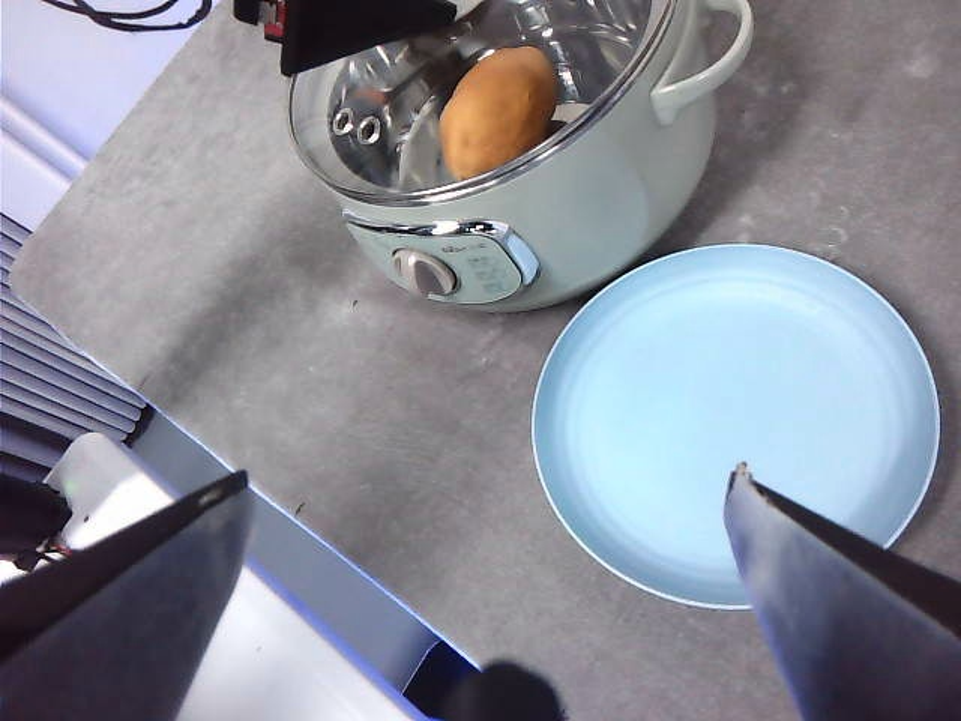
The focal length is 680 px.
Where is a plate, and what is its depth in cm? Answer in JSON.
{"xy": [736, 422], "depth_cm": 36.7}
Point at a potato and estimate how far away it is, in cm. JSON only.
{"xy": [496, 110], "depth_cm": 40.2}
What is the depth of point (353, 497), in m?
0.446
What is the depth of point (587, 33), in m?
0.434
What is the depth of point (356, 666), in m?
0.406
